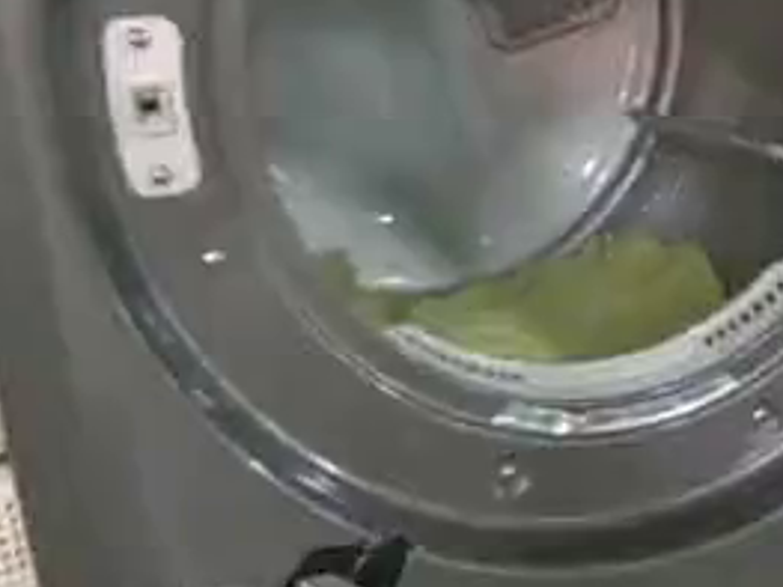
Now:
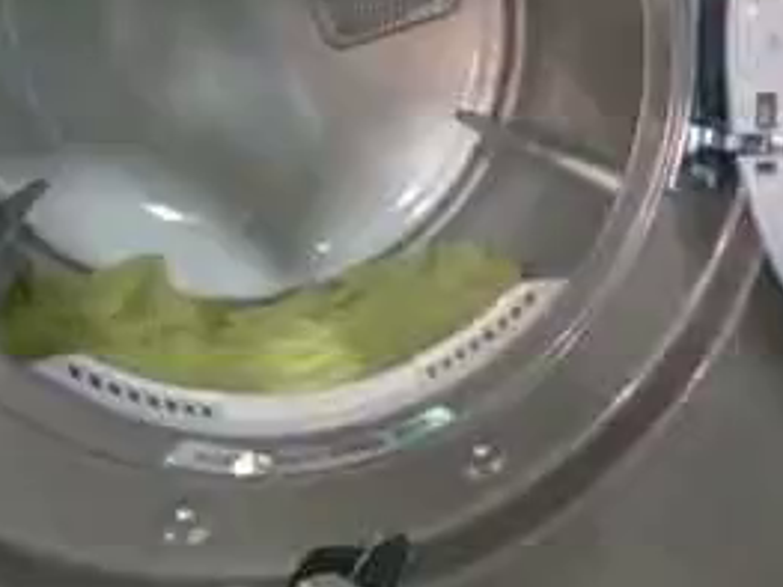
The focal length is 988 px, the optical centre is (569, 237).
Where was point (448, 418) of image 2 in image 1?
[731, 384]
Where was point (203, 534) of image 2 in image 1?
[525, 487]
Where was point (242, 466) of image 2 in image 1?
[559, 425]
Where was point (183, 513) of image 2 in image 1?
[507, 469]
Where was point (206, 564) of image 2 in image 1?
[531, 514]
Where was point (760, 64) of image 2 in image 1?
out of view
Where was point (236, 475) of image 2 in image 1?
[553, 433]
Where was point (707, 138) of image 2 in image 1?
out of view
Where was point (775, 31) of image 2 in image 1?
out of view
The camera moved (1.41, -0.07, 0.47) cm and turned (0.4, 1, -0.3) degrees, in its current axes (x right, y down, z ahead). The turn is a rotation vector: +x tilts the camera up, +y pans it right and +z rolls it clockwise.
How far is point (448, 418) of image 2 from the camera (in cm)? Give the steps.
Match in image 1: (731, 384)
Lens distortion: small
Corrected for the turn = (731, 384) rotated by (-0.4, -1, 0.3) degrees = (713, 391)
Shift in x = 713 - 448 = 265 px
Pixels from centre = 713 - 569 = 144 px
Depth = (focal length * move right - pixels from centre * move ahead) / shift = (988 * 1.41 - 144 * 0.47) / 265 = (1393.08 - 67.68) / 265 = 1325.4 / 265 = 5.0 cm
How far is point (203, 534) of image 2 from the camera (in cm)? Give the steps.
Match in image 1: (525, 487)
Lens distortion: small
Corrected for the turn = (525, 487) rotated by (-0.4, -1, 0.3) degrees = (506, 494)
Shift in x = 506 - 203 = 303 px
Pixels from centre = 506 - 569 = -63 px
Depth = (focal length * move right - pixels from centre * move ahead) / shift = (988 * 1.41 - (-63) * 0.47) / 303 = (1393.08 - (-29.61)) / 303 = 1422.69 / 303 = 4.7 cm
